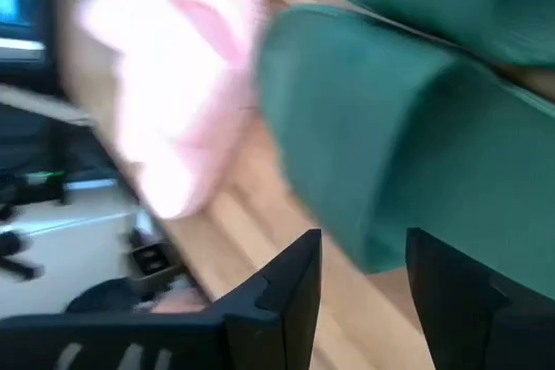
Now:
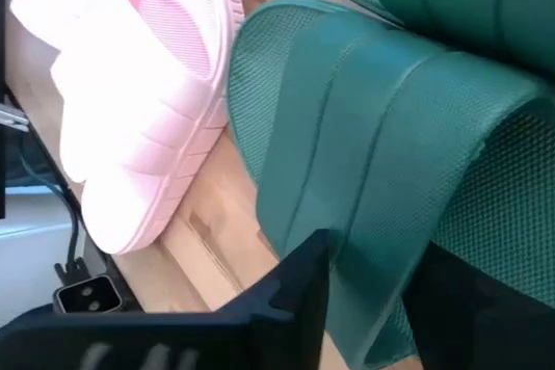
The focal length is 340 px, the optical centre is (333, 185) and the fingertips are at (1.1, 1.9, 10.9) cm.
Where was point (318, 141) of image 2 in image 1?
[321, 112]
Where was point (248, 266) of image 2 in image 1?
[283, 224]
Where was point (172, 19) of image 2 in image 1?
[210, 21]
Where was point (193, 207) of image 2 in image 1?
[234, 177]
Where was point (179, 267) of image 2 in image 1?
[223, 231]
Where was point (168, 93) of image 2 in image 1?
[210, 79]
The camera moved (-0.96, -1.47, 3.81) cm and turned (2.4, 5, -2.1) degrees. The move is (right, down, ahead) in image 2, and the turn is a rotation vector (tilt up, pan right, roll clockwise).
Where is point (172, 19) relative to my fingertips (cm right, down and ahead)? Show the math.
Same point in image 1: (210, 21)
Lens distortion: small, but the parallax is too slight for a reliable depth
Depth ≈ 18.9 cm
Right of the camera ≈ -9.1 cm
Down from the camera ≈ -9.4 cm
Offset = (right, down, depth) - fingertips = (-9.1, -9.4, 18.9) - (1.1, 1.9, 10.9) = (-10.2, -11.3, 8.0) cm
Between the fingers? no
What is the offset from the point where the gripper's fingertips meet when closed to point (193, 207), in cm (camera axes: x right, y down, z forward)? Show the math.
Same point in image 1: (234, 177)
Lens distortion: small
Without the rotation = (234, 177) rotated by (-2.4, -5, 2.1) degrees = (201, 187)
Disparity in y = 187 - 207 = -20 px
Pixels from centre = 187 - 185 = 2 px
Depth = (focal length × move down - pixels from centre × move ahead) / disparity = (340 × (-1.47) - 2 × 3.81) / (-20) = (-499.8 - 7.62) / (-20) = -507.42 / (-20) = 25.4 cm
Right of the camera = (x - centre x) × depth / focal length = (193 - 333) × 25.4 / 340 = -10.5 cm
Down from the camera = (y - centre y) × depth / focal length = (207 - 185) × 25.4 / 340 = 1.6 cm
Offset = (right, down, depth) - fingertips = (-10.5, 1.6, 25.4) - (1.1, 1.9, 10.9) = (-11.6, -0.3, 14.5) cm
Between the fingers? no
